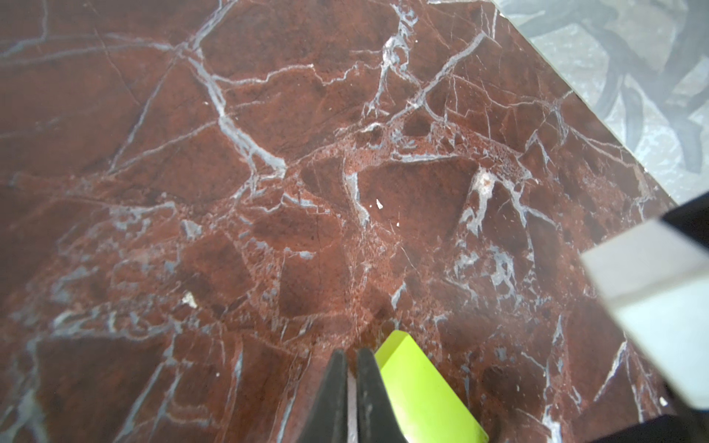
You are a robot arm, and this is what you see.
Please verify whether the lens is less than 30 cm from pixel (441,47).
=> Yes
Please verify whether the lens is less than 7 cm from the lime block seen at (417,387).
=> No
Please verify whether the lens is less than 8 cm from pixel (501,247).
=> No
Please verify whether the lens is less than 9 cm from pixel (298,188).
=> No
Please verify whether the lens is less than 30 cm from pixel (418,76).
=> Yes
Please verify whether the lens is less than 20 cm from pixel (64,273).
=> Yes
